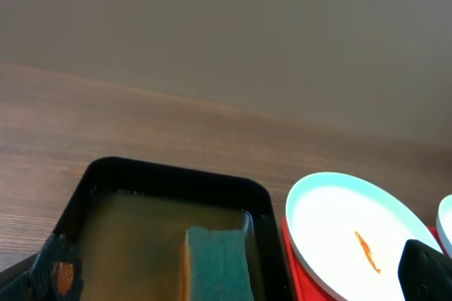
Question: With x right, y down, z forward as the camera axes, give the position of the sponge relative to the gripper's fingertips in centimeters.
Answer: (-1.6, 8.1, 14.3)

